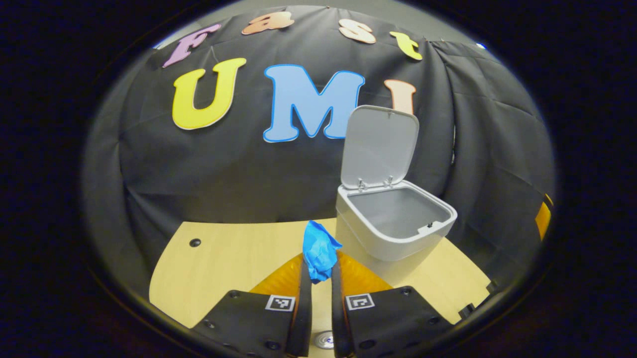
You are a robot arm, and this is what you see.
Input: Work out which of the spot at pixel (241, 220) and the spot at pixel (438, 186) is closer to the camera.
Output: The spot at pixel (241, 220)
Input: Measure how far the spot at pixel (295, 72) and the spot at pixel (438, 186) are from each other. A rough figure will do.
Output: 99 cm
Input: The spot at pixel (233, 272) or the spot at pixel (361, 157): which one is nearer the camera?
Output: The spot at pixel (361, 157)
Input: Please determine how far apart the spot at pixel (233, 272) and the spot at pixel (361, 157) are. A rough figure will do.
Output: 55 cm
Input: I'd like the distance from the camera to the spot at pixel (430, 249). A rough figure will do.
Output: 26 cm
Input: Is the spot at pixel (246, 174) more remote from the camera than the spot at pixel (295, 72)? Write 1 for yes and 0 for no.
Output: 1
